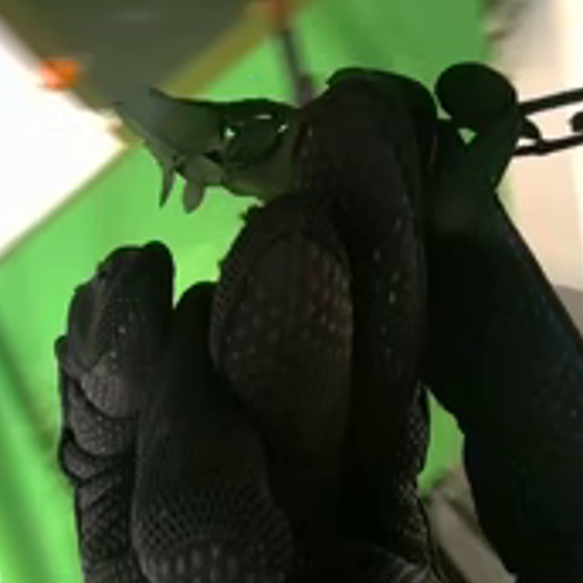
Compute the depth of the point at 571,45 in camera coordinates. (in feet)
7.6
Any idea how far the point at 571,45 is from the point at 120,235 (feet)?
8.3
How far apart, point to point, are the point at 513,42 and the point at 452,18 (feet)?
5.1
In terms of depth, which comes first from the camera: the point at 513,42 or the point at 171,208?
point at 171,208
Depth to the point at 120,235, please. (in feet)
3.9
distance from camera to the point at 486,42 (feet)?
4.4
